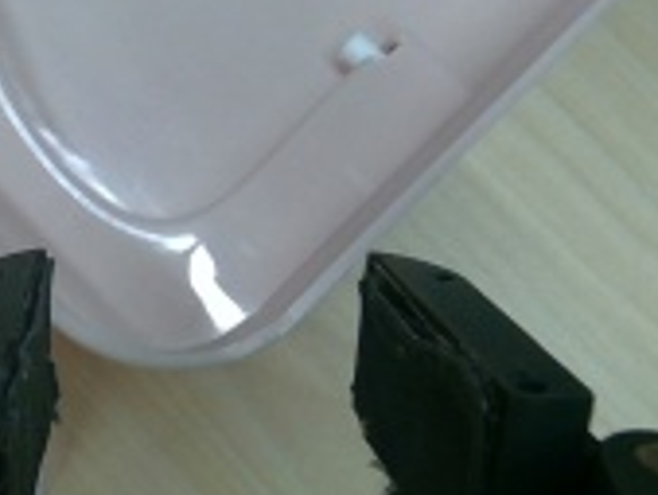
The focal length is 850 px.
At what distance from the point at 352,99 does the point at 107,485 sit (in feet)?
0.434

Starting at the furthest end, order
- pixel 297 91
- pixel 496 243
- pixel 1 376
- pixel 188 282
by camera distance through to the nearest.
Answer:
pixel 496 243 > pixel 297 91 > pixel 188 282 > pixel 1 376

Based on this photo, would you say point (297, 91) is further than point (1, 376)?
Yes

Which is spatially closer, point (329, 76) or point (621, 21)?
point (329, 76)

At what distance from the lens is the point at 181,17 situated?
0.159 m

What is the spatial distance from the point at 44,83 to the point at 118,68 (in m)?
0.016

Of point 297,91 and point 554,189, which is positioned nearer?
point 297,91

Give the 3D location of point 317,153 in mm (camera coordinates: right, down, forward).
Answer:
(-3, -16, 149)

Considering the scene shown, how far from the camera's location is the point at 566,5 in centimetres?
17.1

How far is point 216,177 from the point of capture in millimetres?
148

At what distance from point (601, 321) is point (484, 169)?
0.180 ft

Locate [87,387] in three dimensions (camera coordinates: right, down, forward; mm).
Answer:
(-67, 39, 229)

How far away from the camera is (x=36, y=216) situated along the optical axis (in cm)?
12.7

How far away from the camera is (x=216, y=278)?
134 millimetres

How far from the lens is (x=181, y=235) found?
0.136m

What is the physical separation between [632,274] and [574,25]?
13.2 centimetres

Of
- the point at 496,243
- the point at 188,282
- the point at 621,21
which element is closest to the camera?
the point at 188,282

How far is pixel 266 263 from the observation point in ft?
0.450

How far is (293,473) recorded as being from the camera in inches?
9.43

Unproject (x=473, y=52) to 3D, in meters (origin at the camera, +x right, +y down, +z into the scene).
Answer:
(0.025, -0.036, 0.168)

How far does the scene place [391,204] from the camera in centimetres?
13.8

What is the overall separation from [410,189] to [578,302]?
0.143 meters

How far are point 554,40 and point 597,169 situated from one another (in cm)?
12.7
